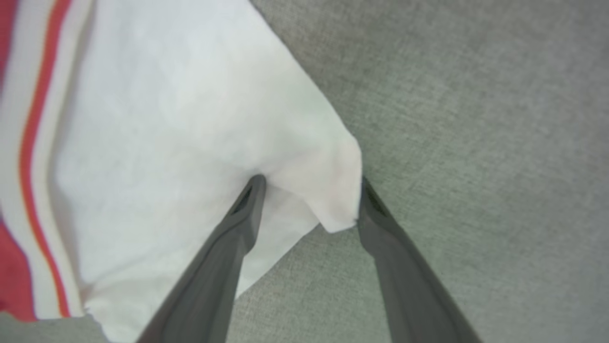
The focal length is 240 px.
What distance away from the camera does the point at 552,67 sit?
71mm

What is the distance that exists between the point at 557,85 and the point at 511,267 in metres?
0.082

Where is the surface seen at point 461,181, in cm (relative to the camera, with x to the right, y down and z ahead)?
(6.0, 0.5, 8.8)

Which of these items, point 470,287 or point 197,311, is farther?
point 470,287

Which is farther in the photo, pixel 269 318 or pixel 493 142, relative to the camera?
pixel 269 318

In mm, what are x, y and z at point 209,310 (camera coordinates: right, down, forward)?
(-25, 38, 61)

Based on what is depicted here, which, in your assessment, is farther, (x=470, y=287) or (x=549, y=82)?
(x=470, y=287)

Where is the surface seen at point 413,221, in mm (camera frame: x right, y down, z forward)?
(46, 22, 96)

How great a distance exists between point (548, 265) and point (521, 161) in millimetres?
67

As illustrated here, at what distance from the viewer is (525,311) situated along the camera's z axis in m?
0.120

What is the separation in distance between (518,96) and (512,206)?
43 mm

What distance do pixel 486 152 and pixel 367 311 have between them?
0.092 m

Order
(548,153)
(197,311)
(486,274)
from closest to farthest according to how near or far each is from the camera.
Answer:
(197,311) → (548,153) → (486,274)

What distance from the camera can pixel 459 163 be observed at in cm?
8.6

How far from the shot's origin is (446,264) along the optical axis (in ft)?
0.334

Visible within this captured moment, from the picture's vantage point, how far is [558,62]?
7.0cm

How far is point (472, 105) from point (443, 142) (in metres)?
0.015

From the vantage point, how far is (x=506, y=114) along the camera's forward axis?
78mm

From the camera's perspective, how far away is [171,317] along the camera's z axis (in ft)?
0.179

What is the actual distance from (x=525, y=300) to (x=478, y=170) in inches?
3.59

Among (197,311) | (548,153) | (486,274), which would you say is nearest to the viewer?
(197,311)

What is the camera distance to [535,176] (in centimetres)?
8.5

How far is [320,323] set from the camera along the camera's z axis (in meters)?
0.119
